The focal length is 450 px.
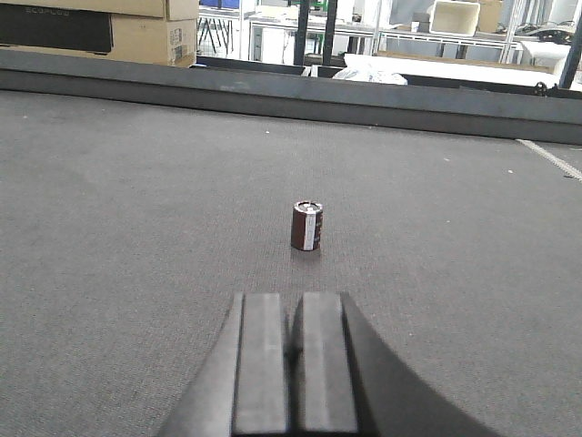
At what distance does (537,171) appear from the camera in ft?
2.331

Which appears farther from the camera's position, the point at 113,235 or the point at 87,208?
the point at 87,208

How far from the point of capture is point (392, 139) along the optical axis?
81.7 cm

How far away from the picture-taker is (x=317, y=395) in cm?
7.9

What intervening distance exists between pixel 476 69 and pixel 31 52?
6.303 feet

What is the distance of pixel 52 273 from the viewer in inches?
15.08

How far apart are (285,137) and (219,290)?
0.462 metres

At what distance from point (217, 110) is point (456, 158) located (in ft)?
1.550

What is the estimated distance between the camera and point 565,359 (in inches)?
13.03

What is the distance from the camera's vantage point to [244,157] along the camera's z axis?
685mm

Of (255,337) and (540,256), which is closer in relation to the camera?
(255,337)

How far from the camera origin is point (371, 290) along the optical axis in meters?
0.391

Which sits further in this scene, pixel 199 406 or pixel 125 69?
pixel 125 69

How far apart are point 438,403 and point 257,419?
0.095ft

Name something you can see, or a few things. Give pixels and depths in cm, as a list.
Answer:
- capacitor (306,227): 43.6 cm
- grey table (136,227): 46.9 cm

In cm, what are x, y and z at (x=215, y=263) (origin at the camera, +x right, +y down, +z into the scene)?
(-6.9, 5.5, 41.4)

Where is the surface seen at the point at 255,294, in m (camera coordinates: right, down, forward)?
(-0.008, 0.022, 0.109)

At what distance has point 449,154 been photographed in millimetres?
763
